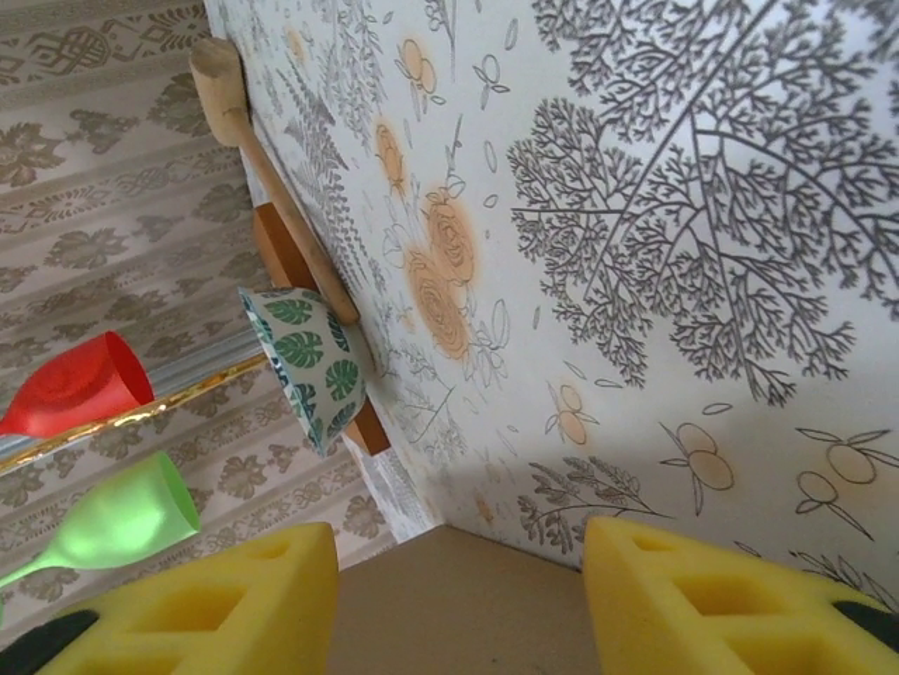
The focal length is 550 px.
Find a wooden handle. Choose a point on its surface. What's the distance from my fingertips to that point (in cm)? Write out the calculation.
Where the fingertips would meet: pixel (460, 546), depth: about 9.3 cm
Wooden handle: pixel (304, 238), depth: about 33.2 cm
Forward = object depth - fingertip depth = 33.2 - 9.3 = 23.9 cm
Right of the fingertips: about -9.2 cm
Down from the fingertips: about -9.5 cm
Straight-line distance = sqrt(forward^2 + right^2 + down^2) = sqrt(23.9^2 + (-9.2)^2 + (-9.5)^2) = 27.3 cm
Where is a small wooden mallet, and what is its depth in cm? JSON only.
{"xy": [217, 69], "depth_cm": 31.0}
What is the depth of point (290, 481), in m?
0.835
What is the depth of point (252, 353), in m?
0.860
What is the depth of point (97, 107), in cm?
39.1
